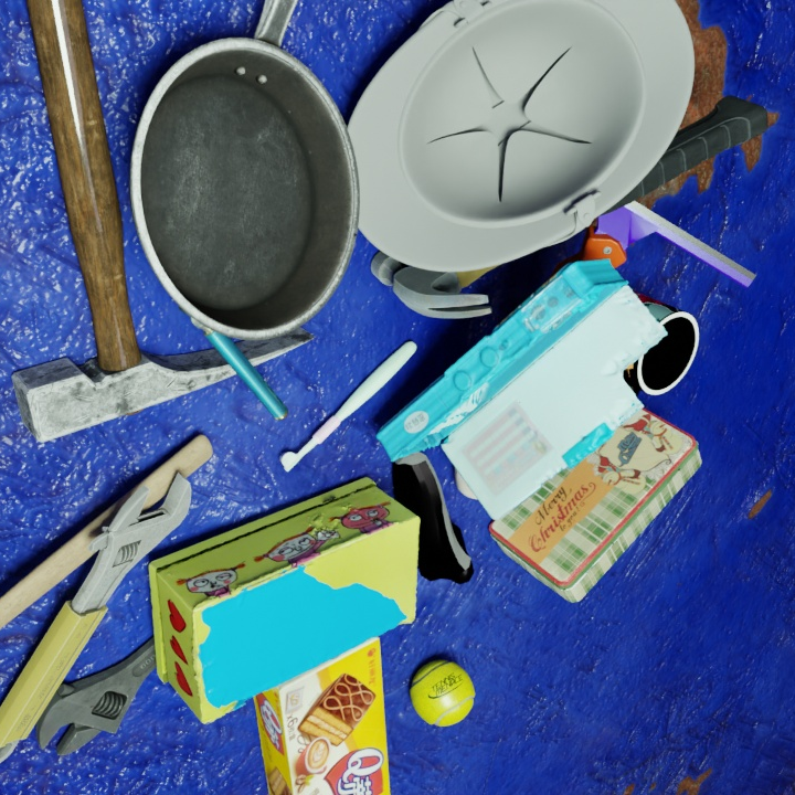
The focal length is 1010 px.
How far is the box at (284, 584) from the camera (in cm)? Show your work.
Edge pixels: (156, 652), (419, 546)
Actual size ≈ 23.5 cm
Apparent size = √((419 - 156)² + (652 - 546)²) = 284 px
Depth = focal length · actual size / apparent size = 1010 · 23.5 / 284 = 83.6 cm
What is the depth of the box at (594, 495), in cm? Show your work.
Edge pixels: (664, 420), (528, 572)
Actual size ≈ 20.6 cm
Apparent size = √((664 - 528)² + (572 - 420)²) = 204 px
Depth = focal length · actual size / apparent size = 1010 · 20.6 / 204 = 102.0 cm
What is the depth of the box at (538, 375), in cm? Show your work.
Edge pixels: (391, 459), (613, 267)
Actual size ≈ 23.8 cm
Apparent size = √((613 - 391)² + (459 - 267)²) = 294 px
Depth = focal length · actual size / apparent size = 1010 · 23.8 / 294 = 81.8 cm
